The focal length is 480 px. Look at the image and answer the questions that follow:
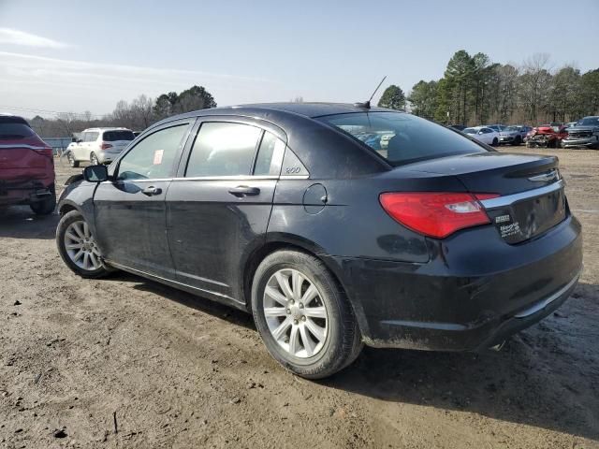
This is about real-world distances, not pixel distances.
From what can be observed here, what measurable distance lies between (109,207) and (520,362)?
138 inches

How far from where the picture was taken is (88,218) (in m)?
4.63

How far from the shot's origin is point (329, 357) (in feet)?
8.92

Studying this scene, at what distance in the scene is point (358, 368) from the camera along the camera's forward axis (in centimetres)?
303

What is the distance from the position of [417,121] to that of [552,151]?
27.0 m

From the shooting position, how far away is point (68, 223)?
195 inches

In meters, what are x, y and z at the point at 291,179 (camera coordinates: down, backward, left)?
(-0.27, -2.91, 0.05)

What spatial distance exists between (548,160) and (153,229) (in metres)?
2.85

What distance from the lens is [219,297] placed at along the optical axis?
3412 millimetres

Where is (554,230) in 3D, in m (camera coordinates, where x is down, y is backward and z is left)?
(0.04, -2.78, -1.47)

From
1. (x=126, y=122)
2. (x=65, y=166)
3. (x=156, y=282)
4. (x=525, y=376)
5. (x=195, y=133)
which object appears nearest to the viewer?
(x=525, y=376)

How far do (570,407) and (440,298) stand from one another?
99cm

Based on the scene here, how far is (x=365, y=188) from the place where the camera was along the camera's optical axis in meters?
2.56

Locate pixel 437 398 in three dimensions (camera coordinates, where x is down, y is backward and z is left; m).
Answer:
(0.97, -2.70, -0.77)

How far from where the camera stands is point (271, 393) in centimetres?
278

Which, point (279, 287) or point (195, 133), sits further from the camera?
point (195, 133)

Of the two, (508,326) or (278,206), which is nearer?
(508,326)

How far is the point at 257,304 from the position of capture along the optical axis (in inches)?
121

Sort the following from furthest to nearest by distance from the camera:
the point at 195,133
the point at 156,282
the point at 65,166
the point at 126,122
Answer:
the point at 126,122, the point at 65,166, the point at 156,282, the point at 195,133

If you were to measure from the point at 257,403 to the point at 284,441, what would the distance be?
37 centimetres

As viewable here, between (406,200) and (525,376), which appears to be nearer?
(406,200)

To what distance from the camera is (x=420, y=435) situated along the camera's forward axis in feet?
7.80

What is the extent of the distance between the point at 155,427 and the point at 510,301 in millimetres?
1900
